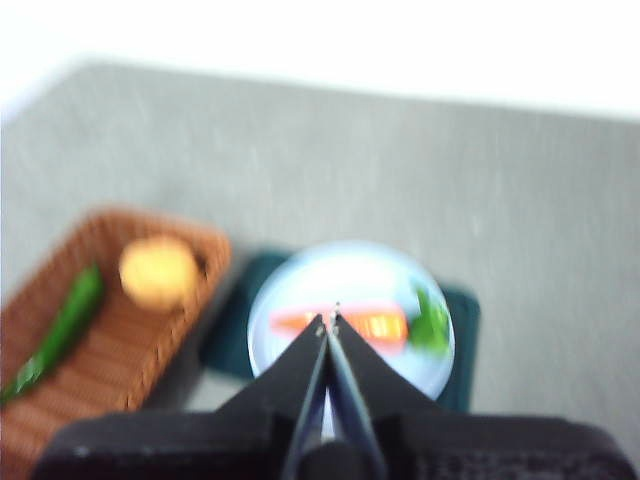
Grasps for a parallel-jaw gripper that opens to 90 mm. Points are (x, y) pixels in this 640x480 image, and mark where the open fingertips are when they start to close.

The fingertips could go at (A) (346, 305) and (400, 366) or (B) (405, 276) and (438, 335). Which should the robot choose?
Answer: A

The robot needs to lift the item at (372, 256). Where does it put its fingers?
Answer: [[357, 304], [357, 355]]

